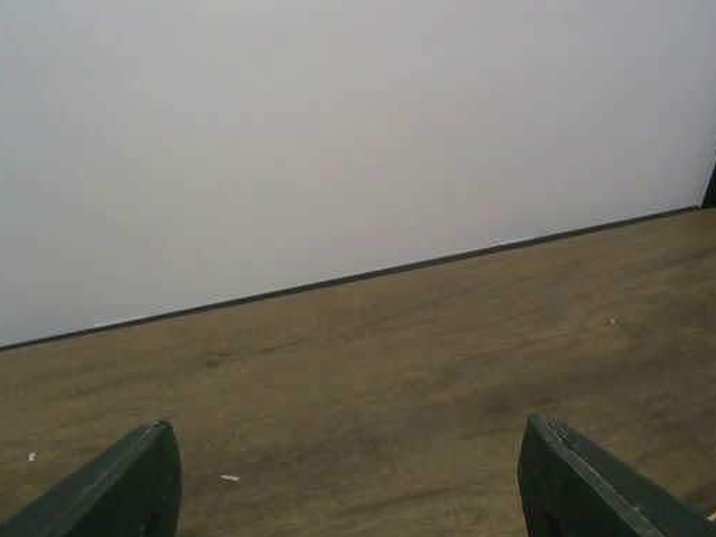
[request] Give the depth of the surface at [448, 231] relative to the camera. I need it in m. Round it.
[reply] 0.74 m.
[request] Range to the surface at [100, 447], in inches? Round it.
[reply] 19 in.
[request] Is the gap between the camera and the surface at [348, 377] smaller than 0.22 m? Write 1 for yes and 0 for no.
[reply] 0
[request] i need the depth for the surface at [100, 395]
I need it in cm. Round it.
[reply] 54 cm.
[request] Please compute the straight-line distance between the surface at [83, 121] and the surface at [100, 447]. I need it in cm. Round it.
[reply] 31 cm.
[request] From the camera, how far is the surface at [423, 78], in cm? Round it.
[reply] 61 cm.
